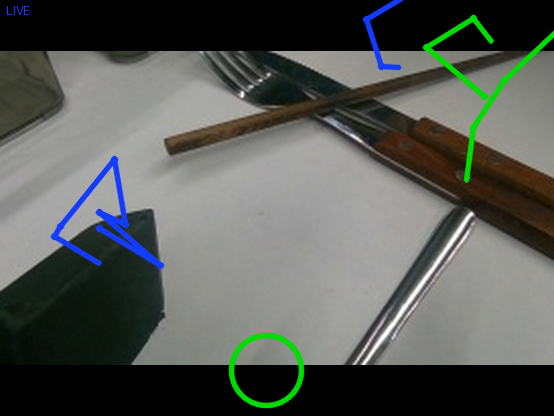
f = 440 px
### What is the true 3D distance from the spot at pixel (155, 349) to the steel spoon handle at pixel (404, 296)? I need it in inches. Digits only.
3.1

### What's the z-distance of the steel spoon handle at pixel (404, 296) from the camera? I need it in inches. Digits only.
5.7

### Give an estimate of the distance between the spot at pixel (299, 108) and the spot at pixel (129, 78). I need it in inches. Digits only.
3.2

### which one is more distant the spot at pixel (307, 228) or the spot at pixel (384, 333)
spot at pixel (307, 228)

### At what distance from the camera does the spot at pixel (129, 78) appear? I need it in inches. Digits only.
8.2

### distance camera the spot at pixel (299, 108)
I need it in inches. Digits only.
7.4

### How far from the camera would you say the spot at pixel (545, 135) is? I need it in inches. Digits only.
7.8

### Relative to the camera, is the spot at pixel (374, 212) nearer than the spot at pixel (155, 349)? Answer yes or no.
no

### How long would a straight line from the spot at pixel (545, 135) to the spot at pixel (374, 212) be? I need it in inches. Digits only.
4.1

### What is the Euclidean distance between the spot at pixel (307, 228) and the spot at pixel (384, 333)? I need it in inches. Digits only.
1.8

